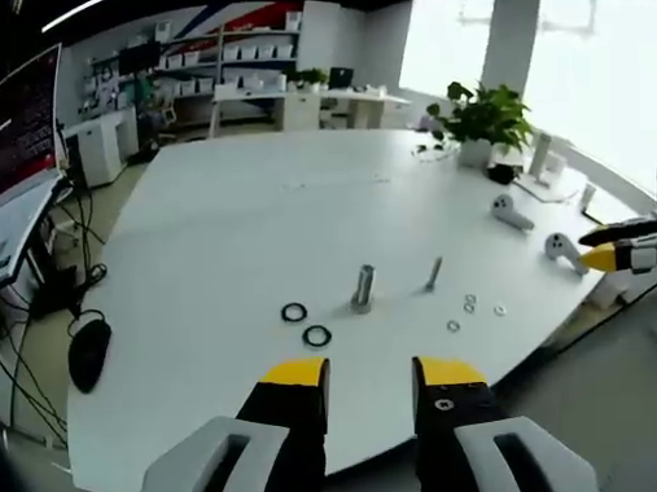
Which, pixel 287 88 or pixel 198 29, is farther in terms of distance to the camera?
pixel 198 29

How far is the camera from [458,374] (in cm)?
8.5

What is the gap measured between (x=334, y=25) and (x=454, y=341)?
5.796 metres

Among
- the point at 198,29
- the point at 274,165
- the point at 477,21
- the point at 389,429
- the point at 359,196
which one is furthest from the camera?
the point at 198,29

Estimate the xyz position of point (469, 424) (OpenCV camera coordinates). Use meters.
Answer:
(0.038, 0.052, 0.058)

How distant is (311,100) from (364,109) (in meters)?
1.006

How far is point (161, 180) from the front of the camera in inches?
27.43

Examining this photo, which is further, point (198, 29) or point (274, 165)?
point (198, 29)

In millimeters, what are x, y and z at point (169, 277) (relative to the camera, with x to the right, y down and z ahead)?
(-263, 53, 395)

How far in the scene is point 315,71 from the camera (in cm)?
287.0

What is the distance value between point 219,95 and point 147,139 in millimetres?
1992

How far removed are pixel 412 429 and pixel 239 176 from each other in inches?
27.61

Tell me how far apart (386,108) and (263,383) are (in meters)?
3.698

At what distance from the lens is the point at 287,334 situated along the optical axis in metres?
0.332

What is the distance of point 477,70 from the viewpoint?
247.6 cm

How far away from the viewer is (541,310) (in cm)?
35.6

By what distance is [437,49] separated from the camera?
2.925 meters

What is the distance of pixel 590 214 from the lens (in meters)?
0.717

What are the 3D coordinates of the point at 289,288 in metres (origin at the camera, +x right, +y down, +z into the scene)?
(-0.058, 0.062, 0.398)

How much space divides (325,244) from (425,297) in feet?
0.644

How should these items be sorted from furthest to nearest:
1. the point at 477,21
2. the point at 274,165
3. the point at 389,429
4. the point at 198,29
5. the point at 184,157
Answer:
1. the point at 198,29
2. the point at 477,21
3. the point at 184,157
4. the point at 274,165
5. the point at 389,429

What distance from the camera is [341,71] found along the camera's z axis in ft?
10.755

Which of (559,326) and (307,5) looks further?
(307,5)
